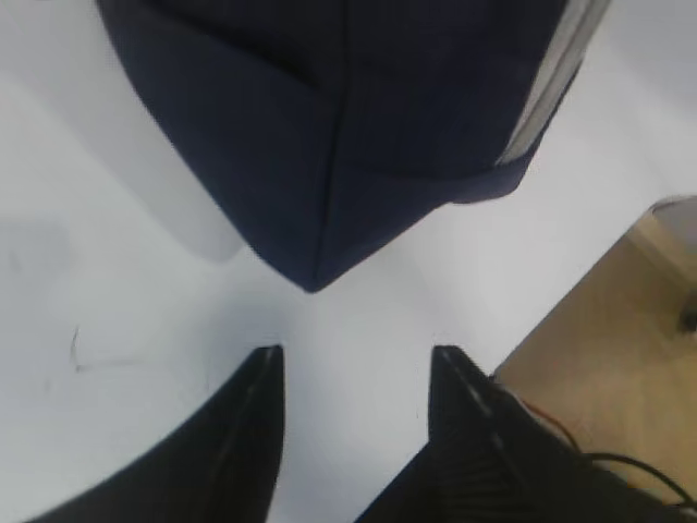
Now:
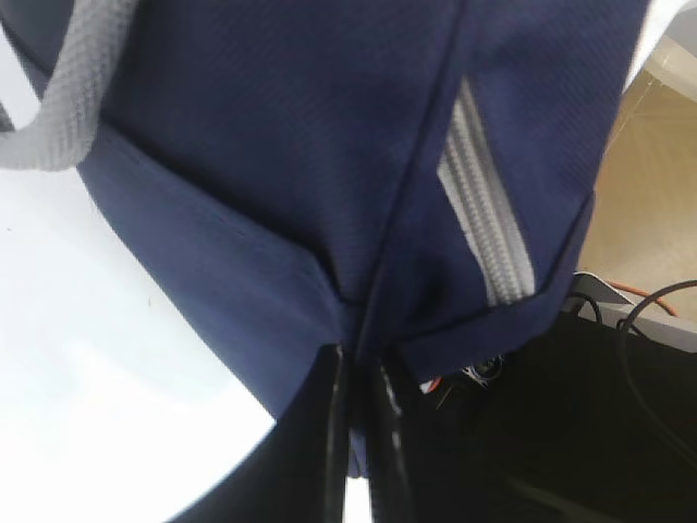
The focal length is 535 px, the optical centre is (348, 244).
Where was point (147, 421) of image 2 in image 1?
out of view
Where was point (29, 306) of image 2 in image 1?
out of view
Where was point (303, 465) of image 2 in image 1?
on the gripper
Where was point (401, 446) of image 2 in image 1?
on the gripper
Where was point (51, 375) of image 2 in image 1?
out of view
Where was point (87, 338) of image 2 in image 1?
out of view
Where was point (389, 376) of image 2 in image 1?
on the gripper
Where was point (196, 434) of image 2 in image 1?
out of view
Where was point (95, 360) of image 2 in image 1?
out of view
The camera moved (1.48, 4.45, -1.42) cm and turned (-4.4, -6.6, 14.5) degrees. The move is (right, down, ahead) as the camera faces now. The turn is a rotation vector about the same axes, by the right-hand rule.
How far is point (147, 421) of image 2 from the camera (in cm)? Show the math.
Match in image 1: out of view, so can't triangulate
Estimated depth ≈ 25.9 cm
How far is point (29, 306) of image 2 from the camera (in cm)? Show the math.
Match in image 1: out of view, so can't triangulate
Estimated depth ≈ 26.4 cm
